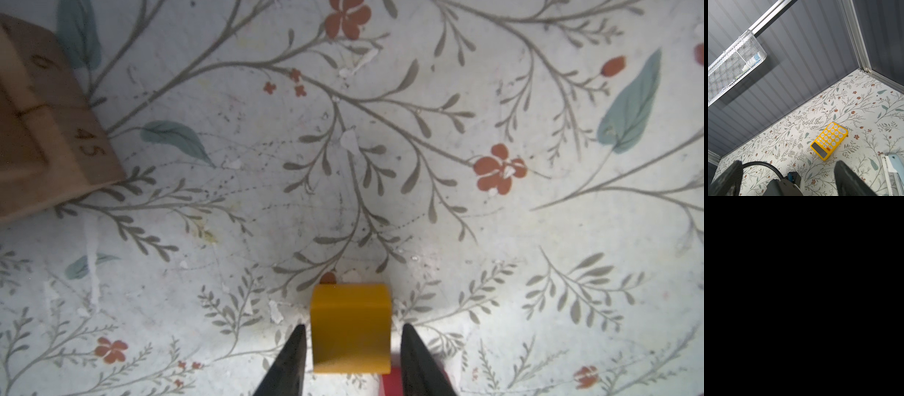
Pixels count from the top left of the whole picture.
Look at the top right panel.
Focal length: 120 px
The lateral offset of the yellow calculator at (x=829, y=141) from the gripper fingertips is 160 mm to the right.
The approach-axis offset between the TCP and the yellow calculator at (x=829, y=141) is 265 mm.
